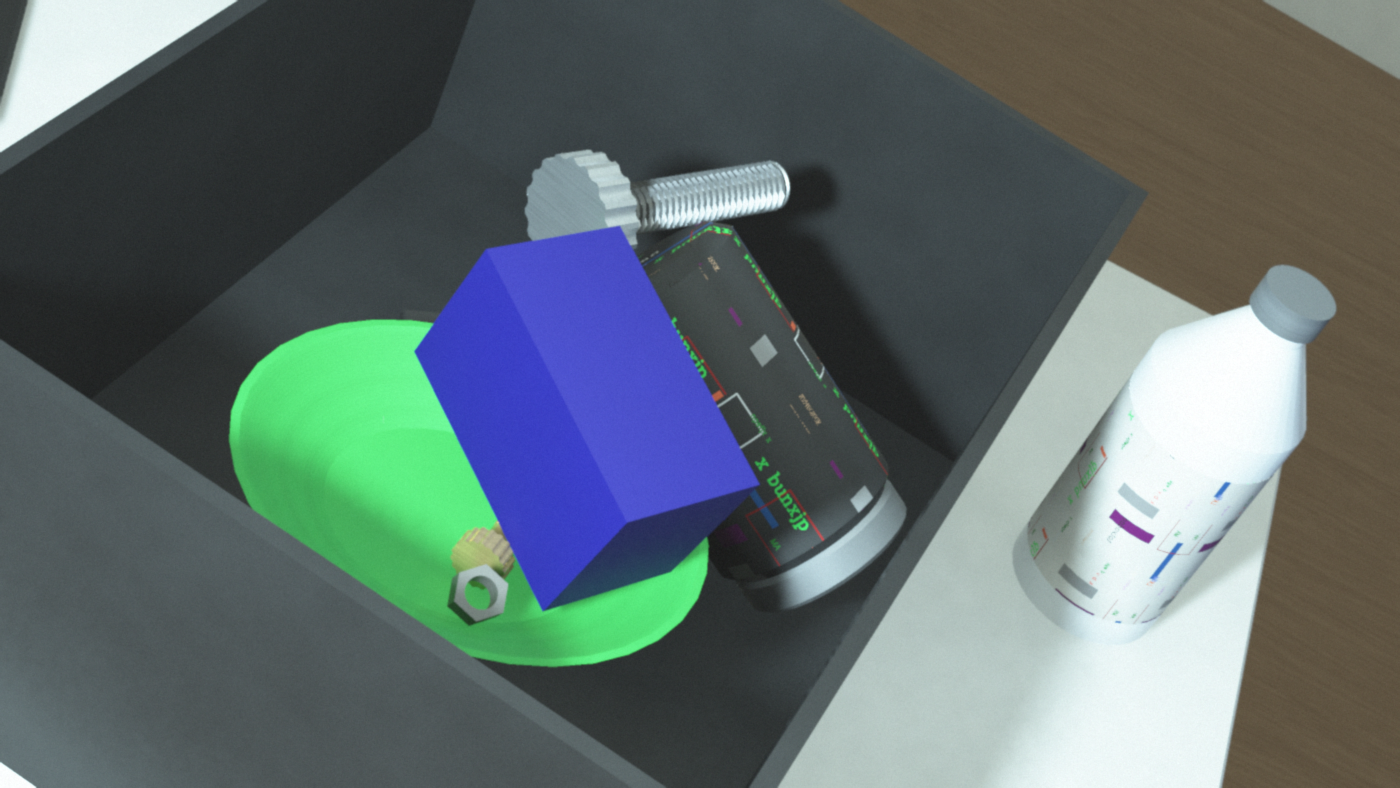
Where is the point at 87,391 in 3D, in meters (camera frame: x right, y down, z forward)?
(-0.230, -0.001, 0.823)

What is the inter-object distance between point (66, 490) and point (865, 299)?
42.5cm

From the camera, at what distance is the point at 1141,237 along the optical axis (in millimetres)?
2698

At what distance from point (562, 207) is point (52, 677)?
0.247 metres

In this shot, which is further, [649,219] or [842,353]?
[842,353]

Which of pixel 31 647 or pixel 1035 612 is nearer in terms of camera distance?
pixel 31 647

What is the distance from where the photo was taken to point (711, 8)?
91.6 centimetres

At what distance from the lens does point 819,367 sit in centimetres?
82.5

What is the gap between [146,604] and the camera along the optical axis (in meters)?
0.636

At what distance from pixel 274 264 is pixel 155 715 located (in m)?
0.295

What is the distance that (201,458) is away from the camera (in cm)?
83.1

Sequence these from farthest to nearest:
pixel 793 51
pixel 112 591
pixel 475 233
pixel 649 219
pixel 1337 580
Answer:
pixel 1337 580
pixel 475 233
pixel 793 51
pixel 649 219
pixel 112 591

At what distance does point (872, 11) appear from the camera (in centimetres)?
283.8

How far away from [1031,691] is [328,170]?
1.202ft

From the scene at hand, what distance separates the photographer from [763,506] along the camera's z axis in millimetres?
807

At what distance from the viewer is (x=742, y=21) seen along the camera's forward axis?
0.913m

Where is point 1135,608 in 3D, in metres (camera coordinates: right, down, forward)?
(0.184, 0.091, 0.926)
